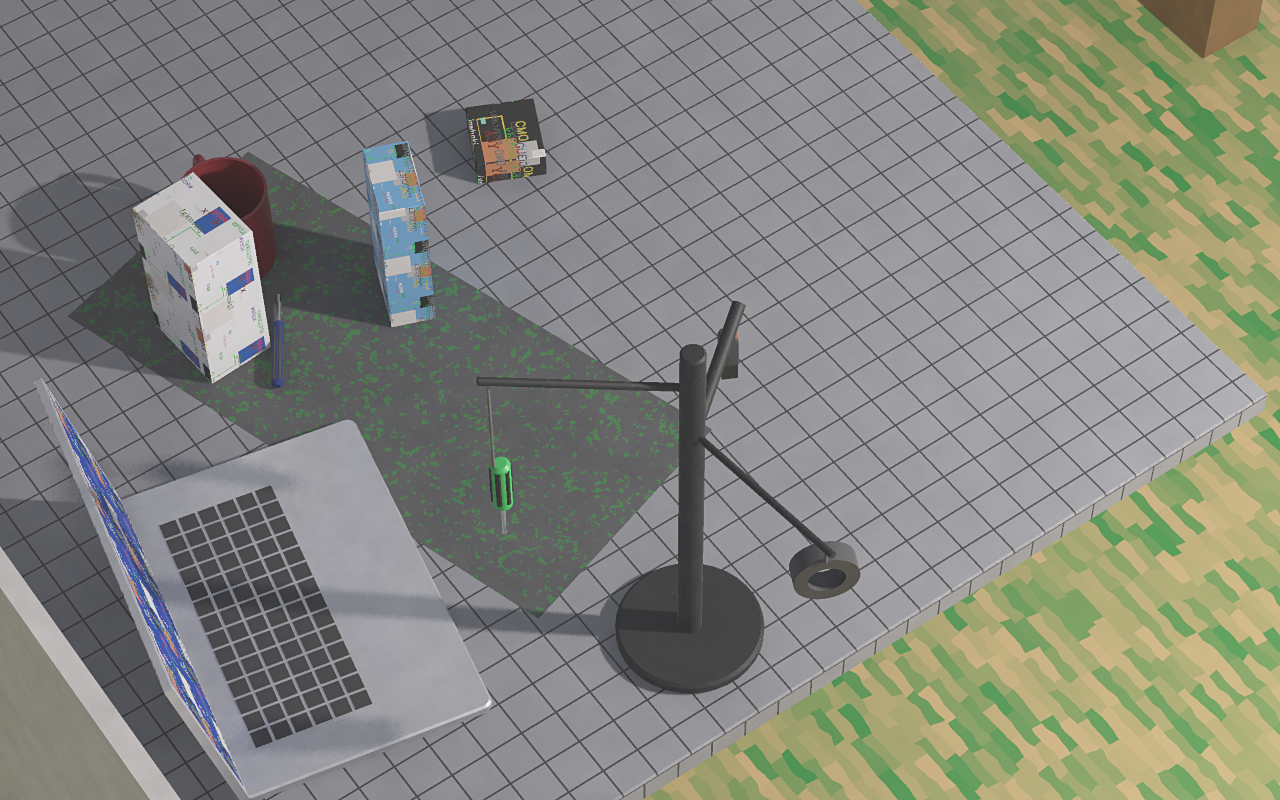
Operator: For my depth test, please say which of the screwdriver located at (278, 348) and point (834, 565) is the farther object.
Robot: The screwdriver located at (278, 348).
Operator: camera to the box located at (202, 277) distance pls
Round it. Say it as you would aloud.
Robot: Two hundred ninety-four centimetres.
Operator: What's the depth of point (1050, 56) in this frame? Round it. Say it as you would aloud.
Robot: Four hundred fifty-eight centimetres.
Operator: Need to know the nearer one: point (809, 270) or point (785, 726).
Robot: Point (809, 270).
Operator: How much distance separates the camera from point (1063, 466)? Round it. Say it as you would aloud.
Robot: Three hundred centimetres.
